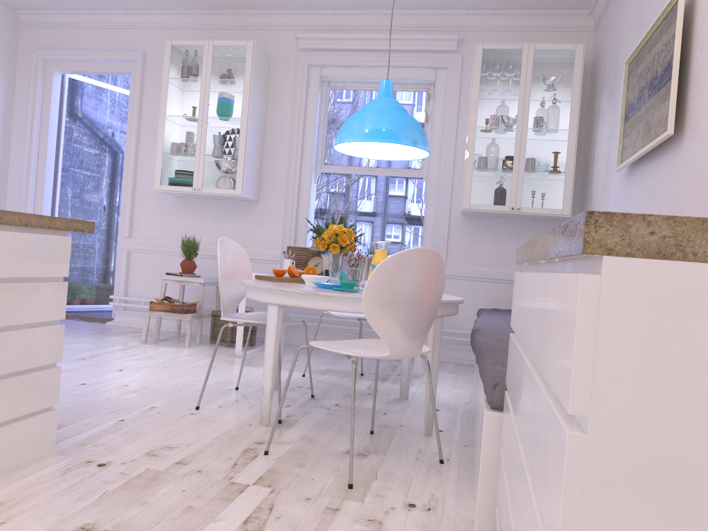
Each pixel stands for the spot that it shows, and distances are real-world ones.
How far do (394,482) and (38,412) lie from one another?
1.28 metres

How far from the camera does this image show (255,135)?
208 inches

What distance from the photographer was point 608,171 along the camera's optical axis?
4.01 m

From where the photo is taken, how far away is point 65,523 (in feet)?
5.45

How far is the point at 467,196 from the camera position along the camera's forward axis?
4.76 meters

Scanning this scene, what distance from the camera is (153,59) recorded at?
5712 millimetres

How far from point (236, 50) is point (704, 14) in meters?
3.70

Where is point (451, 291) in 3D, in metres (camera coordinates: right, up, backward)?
(0.82, -0.22, -5.17)

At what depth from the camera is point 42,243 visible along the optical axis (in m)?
2.09

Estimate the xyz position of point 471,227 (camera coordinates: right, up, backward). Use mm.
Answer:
(988, 316, -5138)

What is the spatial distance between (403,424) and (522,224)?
2629mm

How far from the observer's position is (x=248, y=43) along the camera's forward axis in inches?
201

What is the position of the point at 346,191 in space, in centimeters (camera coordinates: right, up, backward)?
(-10, 105, -876)

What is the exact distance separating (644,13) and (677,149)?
47.3 inches

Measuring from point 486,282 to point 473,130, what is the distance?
125 centimetres

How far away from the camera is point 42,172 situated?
598cm

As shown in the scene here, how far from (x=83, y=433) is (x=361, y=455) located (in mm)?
1117

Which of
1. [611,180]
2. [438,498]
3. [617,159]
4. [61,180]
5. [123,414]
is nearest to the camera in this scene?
[438,498]

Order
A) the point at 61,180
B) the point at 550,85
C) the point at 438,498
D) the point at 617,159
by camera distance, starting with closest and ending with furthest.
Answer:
the point at 438,498, the point at 617,159, the point at 550,85, the point at 61,180

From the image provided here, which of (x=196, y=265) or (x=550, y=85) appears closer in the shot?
(x=550, y=85)

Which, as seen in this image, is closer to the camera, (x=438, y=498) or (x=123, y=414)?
(x=438, y=498)

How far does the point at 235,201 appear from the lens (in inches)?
218

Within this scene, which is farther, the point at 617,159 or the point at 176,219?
the point at 176,219
